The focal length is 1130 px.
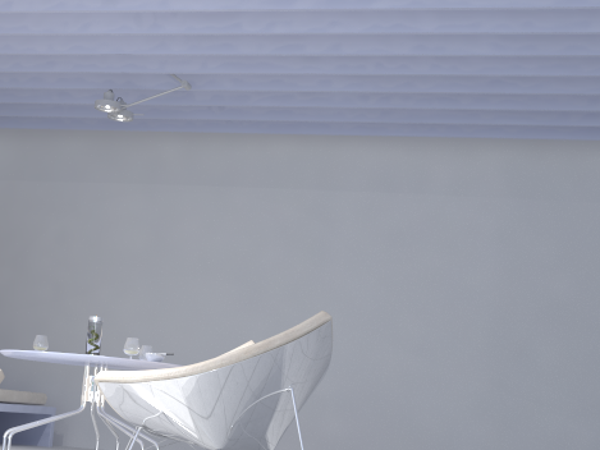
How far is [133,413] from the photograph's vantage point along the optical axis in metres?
4.17

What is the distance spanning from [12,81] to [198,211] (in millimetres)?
1838

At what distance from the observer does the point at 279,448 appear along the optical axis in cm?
848

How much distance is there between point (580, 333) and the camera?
320 inches

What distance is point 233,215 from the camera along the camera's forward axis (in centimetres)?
891

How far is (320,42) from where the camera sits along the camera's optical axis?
664cm

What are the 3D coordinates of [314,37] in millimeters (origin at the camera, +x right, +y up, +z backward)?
(81, 1075, -6659)

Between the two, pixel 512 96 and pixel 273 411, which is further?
pixel 512 96

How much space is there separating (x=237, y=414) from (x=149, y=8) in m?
2.83

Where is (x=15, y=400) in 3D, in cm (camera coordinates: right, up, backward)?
(-202, -125, -798)

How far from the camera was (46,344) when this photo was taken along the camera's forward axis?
4948 millimetres

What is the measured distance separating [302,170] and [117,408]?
4.82 m

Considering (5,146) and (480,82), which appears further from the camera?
(5,146)

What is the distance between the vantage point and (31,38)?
710 centimetres

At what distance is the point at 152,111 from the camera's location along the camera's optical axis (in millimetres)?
8361

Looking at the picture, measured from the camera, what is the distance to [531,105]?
735cm

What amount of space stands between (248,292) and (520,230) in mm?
2107

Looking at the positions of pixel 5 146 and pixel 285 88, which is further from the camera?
pixel 5 146

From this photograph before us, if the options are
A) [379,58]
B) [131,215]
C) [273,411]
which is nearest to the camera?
[273,411]

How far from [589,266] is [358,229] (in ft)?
5.65

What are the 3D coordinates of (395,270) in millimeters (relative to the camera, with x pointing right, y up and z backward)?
(721, -343, -8525)

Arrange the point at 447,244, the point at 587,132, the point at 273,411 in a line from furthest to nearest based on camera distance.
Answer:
1. the point at 447,244
2. the point at 587,132
3. the point at 273,411

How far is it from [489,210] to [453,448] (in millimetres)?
1776
